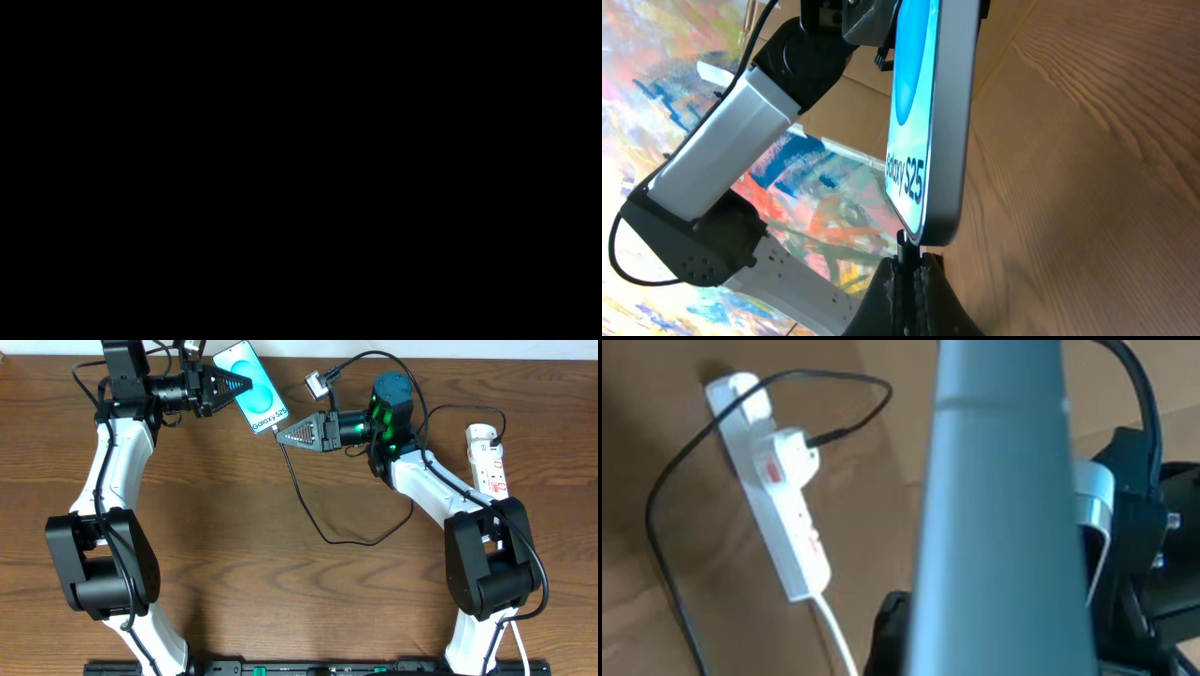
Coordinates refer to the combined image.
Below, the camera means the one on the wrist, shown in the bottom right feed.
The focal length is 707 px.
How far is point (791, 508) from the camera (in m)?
0.631
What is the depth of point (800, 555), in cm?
62.7
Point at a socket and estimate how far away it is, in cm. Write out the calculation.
Location: (776, 496)
Edges: (739, 372), (826, 584)
Size in the image = sqrt((826 - 739)**2 + (584 - 372)**2) = 229 px
Actual size ~ 20.5 cm
Depth = focal length * actual size / size in the image = 707 * 20.5 / 229 = 63.3 cm
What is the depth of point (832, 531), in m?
0.768
